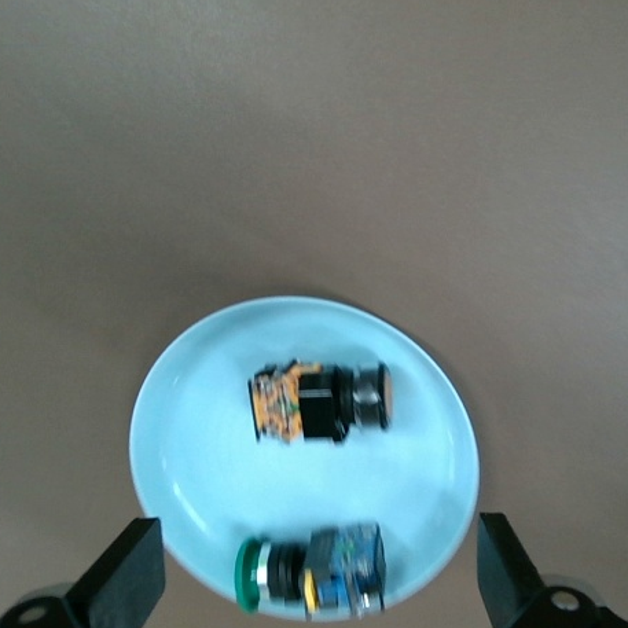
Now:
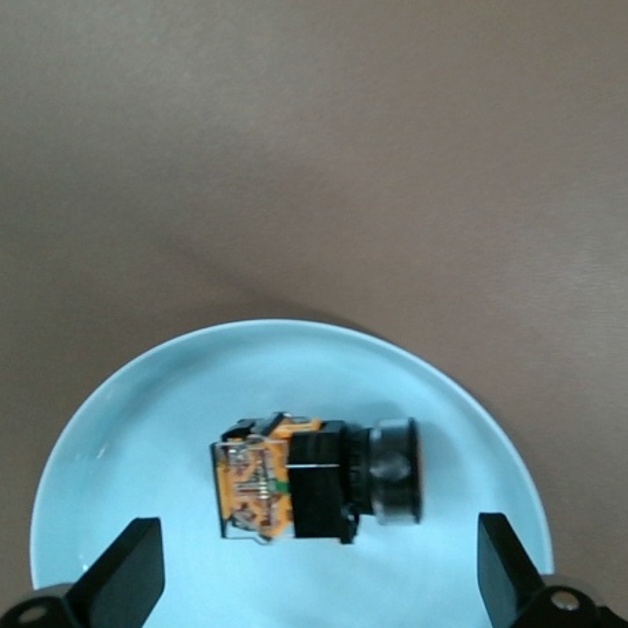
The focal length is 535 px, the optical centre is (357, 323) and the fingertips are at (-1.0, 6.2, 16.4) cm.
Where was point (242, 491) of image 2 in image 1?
[269, 410]
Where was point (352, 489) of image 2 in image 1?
[341, 409]
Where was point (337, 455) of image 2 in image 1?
[331, 388]
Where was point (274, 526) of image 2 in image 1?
[291, 434]
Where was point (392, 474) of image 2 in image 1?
[367, 401]
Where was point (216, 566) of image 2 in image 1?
[253, 462]
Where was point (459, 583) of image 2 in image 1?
[417, 471]
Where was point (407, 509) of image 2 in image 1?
[377, 422]
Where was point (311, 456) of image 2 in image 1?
[314, 389]
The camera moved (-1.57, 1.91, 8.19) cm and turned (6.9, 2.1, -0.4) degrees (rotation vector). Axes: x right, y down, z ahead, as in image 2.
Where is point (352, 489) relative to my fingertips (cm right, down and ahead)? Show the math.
In image 1: (341, 409)
Lens distortion: small
Without the rotation = (341, 409) rotated by (-6.9, -2.1, 0.4) degrees = (320, 477)
Disparity in x = 320 − 352 = -32 px
Pixels from centre = 320 − 357 = -37 px
Depth = (focal length × move right − pixels from centre × move ahead) ÷ disparity = (535 × (-1.57) − (-37) × 8.19) ÷ (-32) = (-839.95 − (-303.03)) ÷ (-32) = -536.92 ÷ (-32) = 16.8 cm
Right of the camera = (x − centre x) × depth ÷ focal length = (352 − 357) × 16.8 ÷ 535 = -0.2 cm
Down from the camera = (y − centre y) × depth ÷ focal length = (489 − 323) × 16.8 ÷ 535 = 5.2 cm
From the fingertips = (right, down, depth) − fingertips = (-0.2, 5.2, 16.8) − (-1.0, 6.2, 16.4) = (0.8, -1.0, 0.4) cm
Would closing now pinch that exact spot? yes
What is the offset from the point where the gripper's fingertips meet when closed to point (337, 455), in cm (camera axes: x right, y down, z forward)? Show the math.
In image 1: (331, 388)
Lens distortion: small
Without the rotation = (331, 388) rotated by (-6.9, -2.1, 0.4) degrees = (310, 455)
Disparity in x = 310 − 337 = -27 px
Pixels from centre = 310 − 357 = -47 px
Depth = (focal length × move right − pixels from centre × move ahead) ÷ disparity = (535 × (-1.57) − (-47) × 8.19) ÷ (-27) = (-839.95 − (-384.93)) ÷ (-27) = -455.02 ÷ (-27) = 16.9 cm
Right of the camera = (x − centre x) × depth ÷ focal length = (337 − 357) × 16.9 ÷ 535 = -0.6 cm
Down from the camera = (y − centre y) × depth ÷ focal length = (455 − 323) × 16.9 ÷ 535 = 4.2 cm
From the fingertips = (right, down, depth) − fingertips = (-0.6, 4.2, 16.9) − (-1.0, 6.2, 16.4) = (0.4, -2.0, 0.5) cm
Would closing now pinch that exact spot? no
